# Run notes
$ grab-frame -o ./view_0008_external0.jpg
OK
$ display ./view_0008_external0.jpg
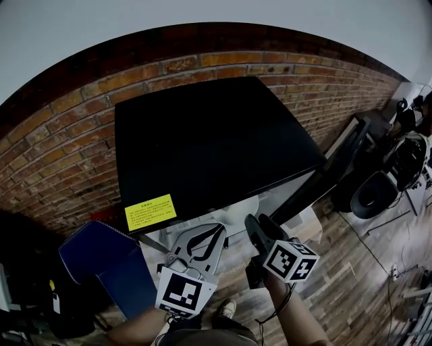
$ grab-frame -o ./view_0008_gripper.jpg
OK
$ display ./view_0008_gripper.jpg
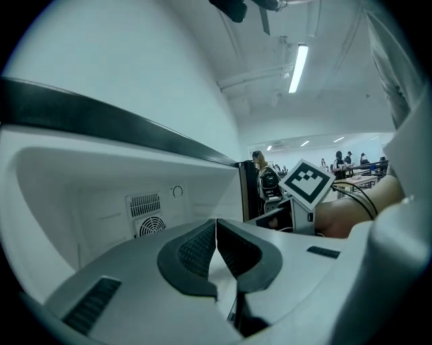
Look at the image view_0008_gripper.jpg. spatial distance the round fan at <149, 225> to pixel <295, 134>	3461 mm
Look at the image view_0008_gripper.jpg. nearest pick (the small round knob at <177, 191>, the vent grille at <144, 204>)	The vent grille
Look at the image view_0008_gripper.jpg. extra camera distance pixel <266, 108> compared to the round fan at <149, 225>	2344 mm
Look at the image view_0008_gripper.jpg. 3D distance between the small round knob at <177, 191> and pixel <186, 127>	422 mm
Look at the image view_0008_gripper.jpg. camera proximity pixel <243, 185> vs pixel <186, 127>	Pixel <243, 185>
